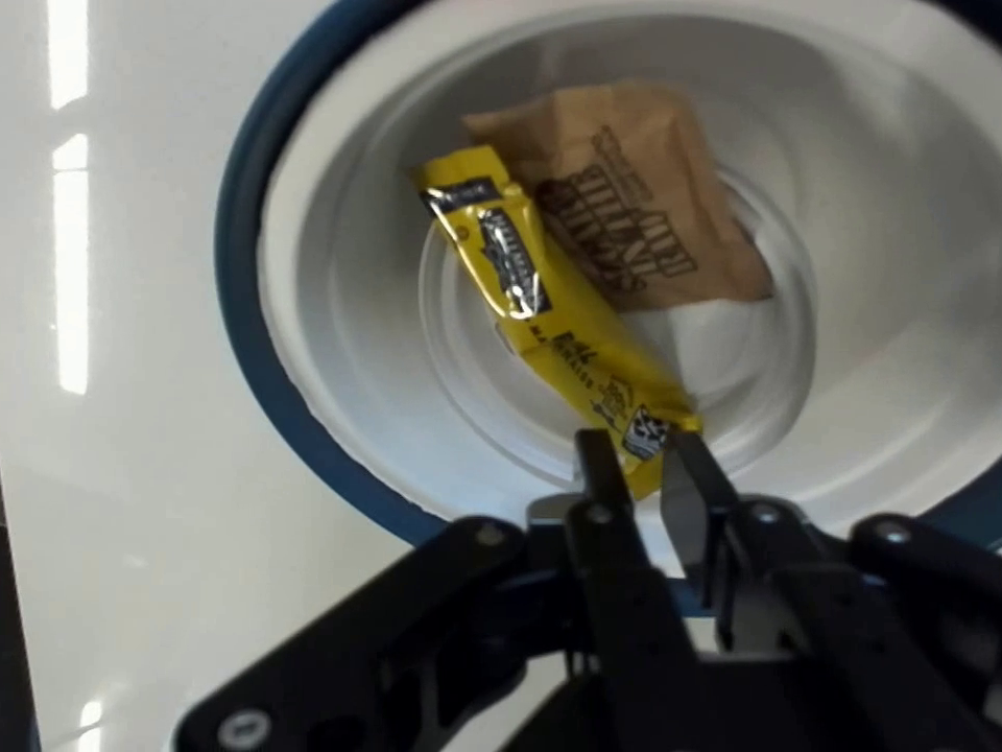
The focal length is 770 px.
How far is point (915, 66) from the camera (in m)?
0.110
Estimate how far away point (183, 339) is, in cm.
26.4
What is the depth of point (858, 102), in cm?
14.3
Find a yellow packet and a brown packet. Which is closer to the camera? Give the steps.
Yellow packet: at (553, 312), depth ≈ 15.8 cm
Brown packet: at (641, 198), depth ≈ 13.7 cm
Depths: 13.7 < 15.8
Closer to the camera: brown packet
